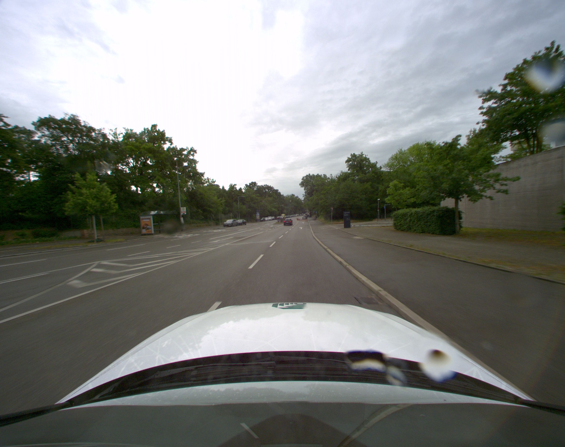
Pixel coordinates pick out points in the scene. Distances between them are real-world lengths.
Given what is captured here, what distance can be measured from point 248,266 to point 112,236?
24.9 m

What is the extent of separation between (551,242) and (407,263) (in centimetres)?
618

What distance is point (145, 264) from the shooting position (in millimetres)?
7958

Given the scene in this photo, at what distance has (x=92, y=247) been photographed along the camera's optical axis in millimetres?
14031

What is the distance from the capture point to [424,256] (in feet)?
24.0

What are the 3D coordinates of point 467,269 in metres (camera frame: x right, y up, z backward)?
(4.57, -1.16, -5.35)

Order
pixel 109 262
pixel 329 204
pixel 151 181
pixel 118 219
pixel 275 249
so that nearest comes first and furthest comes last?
1. pixel 109 262
2. pixel 275 249
3. pixel 118 219
4. pixel 151 181
5. pixel 329 204

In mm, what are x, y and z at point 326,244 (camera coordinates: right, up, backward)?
(2428, -1350, -12885)

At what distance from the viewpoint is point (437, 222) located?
43.9ft

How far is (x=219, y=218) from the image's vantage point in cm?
5380

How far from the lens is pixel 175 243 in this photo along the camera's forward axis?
51.1ft

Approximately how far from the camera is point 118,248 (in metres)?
13.0

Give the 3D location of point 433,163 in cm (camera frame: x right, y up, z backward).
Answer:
(958, 375, -1373)

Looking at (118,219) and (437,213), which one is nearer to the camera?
(437,213)

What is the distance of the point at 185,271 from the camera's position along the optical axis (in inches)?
265

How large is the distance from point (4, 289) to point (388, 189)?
23597mm

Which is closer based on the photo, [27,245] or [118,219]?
[27,245]

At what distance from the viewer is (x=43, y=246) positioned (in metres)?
14.3

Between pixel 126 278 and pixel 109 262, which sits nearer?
pixel 126 278

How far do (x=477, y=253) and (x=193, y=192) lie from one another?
49.4 meters

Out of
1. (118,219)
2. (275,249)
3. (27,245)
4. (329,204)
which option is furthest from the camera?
(329,204)

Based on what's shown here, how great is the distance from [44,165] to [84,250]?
69.4 feet

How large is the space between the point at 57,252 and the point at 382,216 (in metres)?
49.2
